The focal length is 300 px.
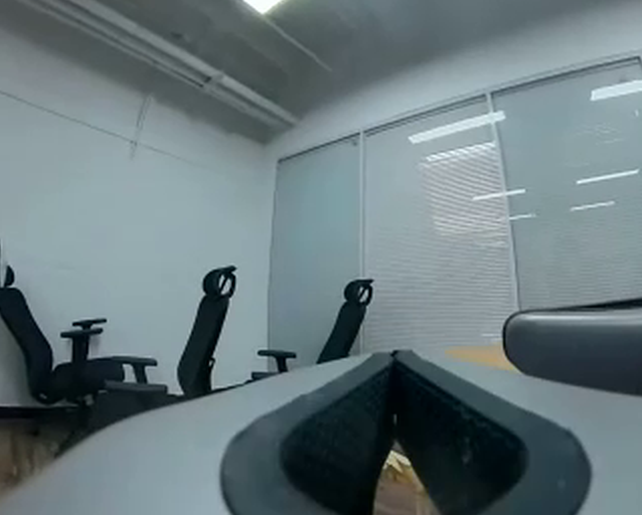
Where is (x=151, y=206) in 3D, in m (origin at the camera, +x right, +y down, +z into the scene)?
(-1.403, -0.375, 2.402)

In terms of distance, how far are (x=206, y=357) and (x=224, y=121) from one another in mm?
2458

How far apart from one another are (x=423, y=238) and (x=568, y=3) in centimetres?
206.8

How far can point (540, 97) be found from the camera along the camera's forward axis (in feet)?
4.643

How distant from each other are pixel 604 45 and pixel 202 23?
3300mm

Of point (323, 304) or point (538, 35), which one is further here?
point (323, 304)

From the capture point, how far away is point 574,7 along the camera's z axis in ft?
3.842

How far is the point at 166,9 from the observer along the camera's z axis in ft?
6.697

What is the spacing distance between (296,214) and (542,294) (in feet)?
6.850

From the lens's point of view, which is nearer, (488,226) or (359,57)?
(488,226)

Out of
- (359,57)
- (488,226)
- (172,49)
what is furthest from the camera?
(359,57)

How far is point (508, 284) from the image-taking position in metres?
1.584

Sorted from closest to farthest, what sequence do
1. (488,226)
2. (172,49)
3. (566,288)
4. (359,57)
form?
(566,288) < (488,226) < (172,49) < (359,57)

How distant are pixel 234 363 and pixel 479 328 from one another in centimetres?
209.8

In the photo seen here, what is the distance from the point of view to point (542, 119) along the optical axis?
1.417 m

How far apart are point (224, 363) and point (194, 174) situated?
1698 mm

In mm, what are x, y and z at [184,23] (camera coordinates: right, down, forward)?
(-1354, -2035, 2205)

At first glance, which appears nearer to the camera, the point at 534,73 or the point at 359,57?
the point at 534,73

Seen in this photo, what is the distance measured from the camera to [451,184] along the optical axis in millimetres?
1839

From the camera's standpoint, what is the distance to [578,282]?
1.308 meters

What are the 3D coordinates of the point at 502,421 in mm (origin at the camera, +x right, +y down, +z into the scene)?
(46, 47, 71)

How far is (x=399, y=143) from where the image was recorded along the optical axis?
6.945 ft

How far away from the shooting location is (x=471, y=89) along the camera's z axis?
1728 millimetres
